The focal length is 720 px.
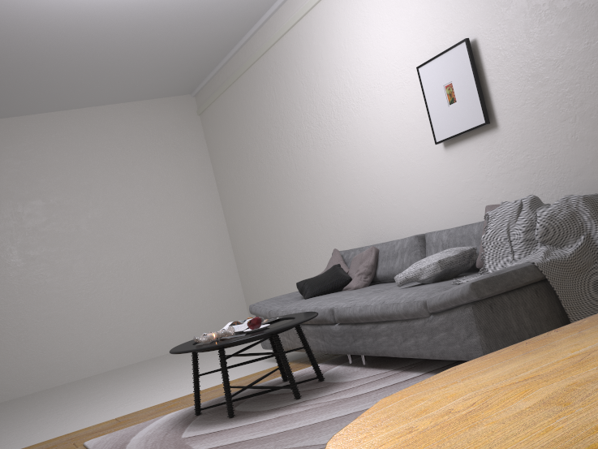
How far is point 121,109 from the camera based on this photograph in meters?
9.19

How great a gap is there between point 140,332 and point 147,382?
2.28 m

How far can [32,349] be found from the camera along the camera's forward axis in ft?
27.5

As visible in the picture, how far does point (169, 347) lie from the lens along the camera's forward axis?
9032mm

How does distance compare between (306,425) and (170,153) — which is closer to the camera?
(306,425)

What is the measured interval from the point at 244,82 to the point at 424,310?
4.95 m

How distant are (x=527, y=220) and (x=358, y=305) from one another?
1158 millimetres

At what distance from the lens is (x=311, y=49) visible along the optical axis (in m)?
6.63

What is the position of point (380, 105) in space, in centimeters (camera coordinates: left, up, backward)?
(-66, 95, -581)

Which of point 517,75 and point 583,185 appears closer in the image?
point 583,185

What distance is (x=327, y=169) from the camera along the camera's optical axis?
268 inches

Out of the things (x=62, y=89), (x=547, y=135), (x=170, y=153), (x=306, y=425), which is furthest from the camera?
(x=170, y=153)

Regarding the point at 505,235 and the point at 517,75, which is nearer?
the point at 505,235

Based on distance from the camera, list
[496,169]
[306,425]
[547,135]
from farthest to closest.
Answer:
[496,169] > [547,135] > [306,425]

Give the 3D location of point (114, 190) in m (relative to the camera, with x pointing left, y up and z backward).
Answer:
(2.30, 0.42, -9.01)

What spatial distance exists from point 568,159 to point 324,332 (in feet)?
6.36

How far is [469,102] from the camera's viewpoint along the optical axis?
4.77 m

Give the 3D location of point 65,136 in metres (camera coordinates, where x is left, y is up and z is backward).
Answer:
(2.85, 1.07, -8.87)

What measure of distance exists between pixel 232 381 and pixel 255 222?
3402 mm

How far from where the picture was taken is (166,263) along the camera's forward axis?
916cm

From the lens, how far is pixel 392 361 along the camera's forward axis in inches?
179

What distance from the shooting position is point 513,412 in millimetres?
322

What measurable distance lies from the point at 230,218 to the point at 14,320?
2864 mm
